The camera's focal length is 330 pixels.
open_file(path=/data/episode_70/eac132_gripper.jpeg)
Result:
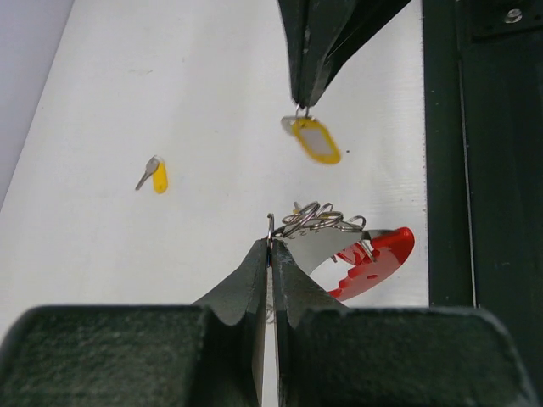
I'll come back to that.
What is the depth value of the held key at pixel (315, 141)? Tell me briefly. Maybe 19.2 cm.
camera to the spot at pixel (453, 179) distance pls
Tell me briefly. 31.8 cm from the camera.
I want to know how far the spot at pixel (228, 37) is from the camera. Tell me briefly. Roughly 49.6 cm.
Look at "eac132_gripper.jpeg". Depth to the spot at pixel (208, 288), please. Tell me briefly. It's roughly 38.3 cm from the lens.
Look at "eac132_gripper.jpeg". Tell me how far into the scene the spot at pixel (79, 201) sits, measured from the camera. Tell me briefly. Somewhere near 51.6 cm.
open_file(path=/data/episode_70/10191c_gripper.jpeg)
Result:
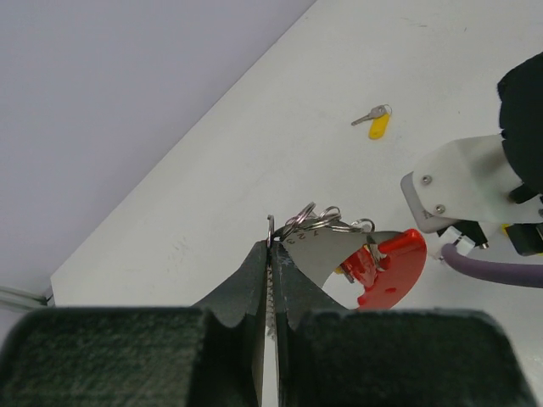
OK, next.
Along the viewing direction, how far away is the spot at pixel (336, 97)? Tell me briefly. Roughly 54.6 cm.
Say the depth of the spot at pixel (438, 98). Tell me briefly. It's about 45.2 cm away.
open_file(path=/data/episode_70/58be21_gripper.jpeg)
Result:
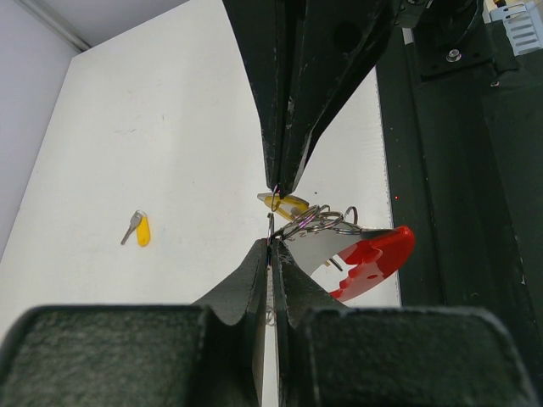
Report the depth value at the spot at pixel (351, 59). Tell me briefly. Approximately 9.6 cm.
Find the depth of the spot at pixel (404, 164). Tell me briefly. The depth is 34.8 cm.
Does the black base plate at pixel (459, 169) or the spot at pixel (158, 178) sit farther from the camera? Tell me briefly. The farther one is the spot at pixel (158, 178).
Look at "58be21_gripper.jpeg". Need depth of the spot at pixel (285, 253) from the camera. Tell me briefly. Roughly 12.6 cm from the viewpoint.
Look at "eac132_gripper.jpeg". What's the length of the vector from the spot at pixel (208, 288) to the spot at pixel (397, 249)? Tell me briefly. ~26.2 cm
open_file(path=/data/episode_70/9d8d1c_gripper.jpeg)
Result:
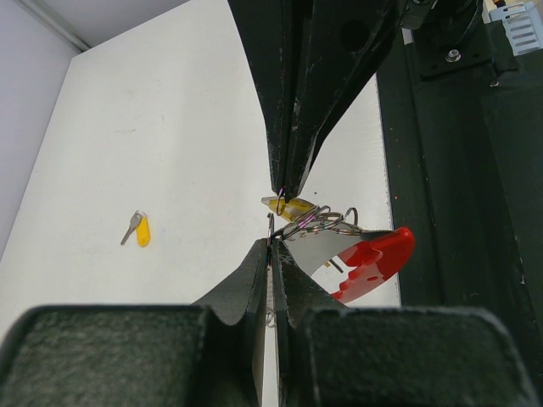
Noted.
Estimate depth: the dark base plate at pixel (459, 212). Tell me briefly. Looks like 30.5 cm.
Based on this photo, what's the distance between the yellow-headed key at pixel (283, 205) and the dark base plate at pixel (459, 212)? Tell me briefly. Roughly 22.5 cm.
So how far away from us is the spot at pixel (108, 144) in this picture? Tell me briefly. That's 59.7 cm.
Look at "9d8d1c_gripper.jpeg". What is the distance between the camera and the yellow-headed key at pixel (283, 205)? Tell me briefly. Approximately 15.4 cm.
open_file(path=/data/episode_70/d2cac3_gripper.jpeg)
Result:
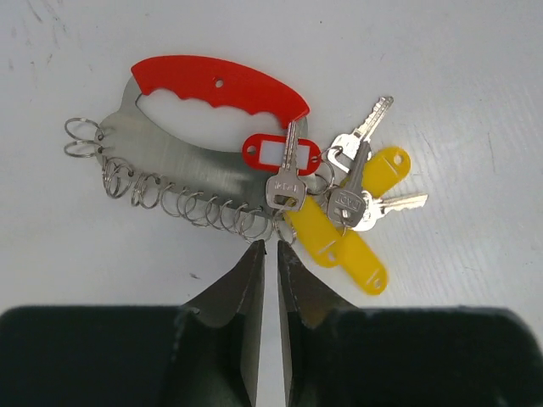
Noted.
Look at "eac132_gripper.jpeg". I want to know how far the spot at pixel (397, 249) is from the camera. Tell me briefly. The spot at pixel (397, 249) sits about 17.4 cm away.
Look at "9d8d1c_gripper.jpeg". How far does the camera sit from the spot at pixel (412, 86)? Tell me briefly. 37.3 cm from the camera.
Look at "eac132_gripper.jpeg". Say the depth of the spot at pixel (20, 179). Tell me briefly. I'd estimate 59.7 cm.
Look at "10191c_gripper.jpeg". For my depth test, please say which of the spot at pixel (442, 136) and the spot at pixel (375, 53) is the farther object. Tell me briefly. The spot at pixel (375, 53) is the more distant one.
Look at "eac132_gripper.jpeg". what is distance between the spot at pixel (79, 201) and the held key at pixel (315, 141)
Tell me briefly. They're about 46.1 cm apart.
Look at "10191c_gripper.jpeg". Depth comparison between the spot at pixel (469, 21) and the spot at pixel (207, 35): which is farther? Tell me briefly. That's the spot at pixel (207, 35).
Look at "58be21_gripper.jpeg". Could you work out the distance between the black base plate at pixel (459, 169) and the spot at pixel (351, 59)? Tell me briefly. Roughly 27.1 cm in a straight line.
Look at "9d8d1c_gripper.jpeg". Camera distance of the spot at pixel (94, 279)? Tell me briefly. 48.7 cm from the camera.
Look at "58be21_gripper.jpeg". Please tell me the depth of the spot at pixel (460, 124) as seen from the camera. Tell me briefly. Around 33.2 cm.
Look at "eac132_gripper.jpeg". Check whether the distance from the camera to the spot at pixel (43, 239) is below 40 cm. no
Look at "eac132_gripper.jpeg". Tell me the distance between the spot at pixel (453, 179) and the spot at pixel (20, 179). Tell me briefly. About 69.2 cm.
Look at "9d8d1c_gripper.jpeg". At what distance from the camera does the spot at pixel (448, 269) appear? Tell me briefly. Estimated at 29.3 cm.
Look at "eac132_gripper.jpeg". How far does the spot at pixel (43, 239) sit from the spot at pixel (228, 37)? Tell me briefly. ~42.8 cm
